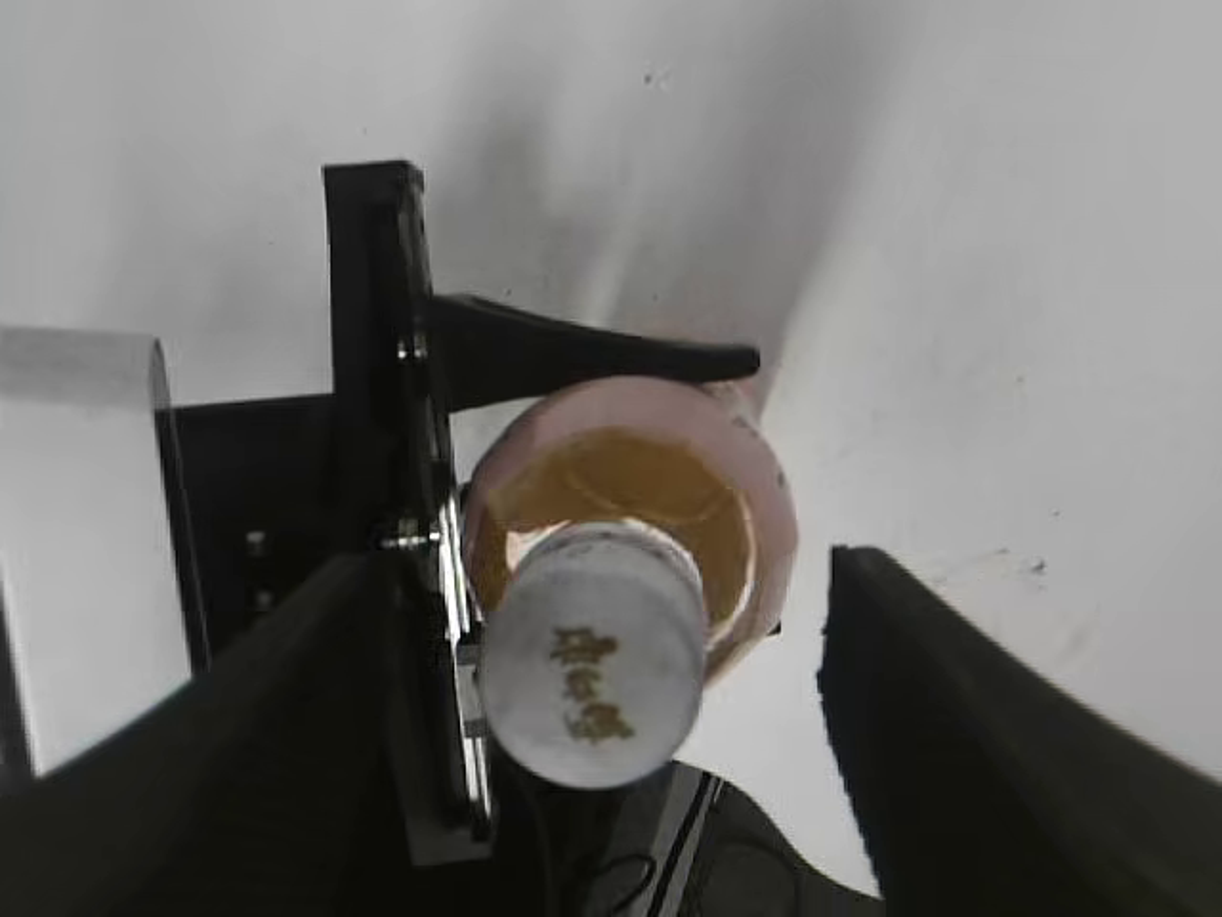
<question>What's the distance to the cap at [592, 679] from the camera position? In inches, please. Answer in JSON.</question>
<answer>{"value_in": 4}</answer>
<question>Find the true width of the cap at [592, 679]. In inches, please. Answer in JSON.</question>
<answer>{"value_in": 1}</answer>
